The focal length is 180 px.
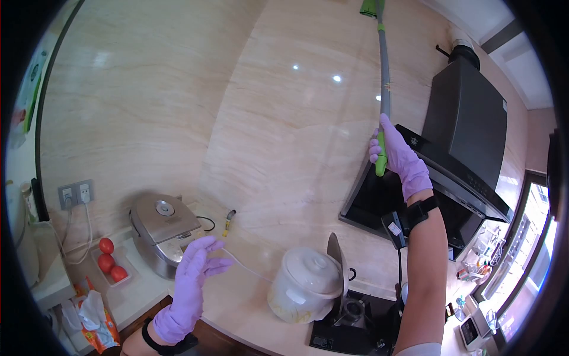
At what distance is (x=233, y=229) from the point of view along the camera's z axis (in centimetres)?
104.4

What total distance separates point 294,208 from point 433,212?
757 mm

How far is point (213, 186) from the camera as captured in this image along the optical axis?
3.518 ft

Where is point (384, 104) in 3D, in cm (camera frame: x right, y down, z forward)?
(23.4, -16.4, 35.5)

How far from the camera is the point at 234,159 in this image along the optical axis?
3.269ft

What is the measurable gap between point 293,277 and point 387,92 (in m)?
0.628

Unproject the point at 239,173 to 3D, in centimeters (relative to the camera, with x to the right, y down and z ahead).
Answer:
(-25.1, -0.8, 100.7)

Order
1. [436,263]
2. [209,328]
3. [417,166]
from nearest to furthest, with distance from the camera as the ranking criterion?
1. [436,263]
2. [417,166]
3. [209,328]

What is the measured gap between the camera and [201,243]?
24.6 cm

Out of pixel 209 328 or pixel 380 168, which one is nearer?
pixel 380 168

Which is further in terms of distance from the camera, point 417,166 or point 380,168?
point 380,168

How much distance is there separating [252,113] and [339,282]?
0.900 m

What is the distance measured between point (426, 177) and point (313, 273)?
503 mm

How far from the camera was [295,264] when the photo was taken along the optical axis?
0.603 meters

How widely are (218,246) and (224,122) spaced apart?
2.815 feet

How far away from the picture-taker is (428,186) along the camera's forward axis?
0.240 m

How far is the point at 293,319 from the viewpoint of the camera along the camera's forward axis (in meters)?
0.540

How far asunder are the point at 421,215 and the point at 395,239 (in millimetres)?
63

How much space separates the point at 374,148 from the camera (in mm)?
327

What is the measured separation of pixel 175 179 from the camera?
0.963m

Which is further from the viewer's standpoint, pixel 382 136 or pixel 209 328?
pixel 209 328

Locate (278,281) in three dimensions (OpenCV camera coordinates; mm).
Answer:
(-20, 389, 586)

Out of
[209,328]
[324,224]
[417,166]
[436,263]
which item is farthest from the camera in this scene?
[324,224]
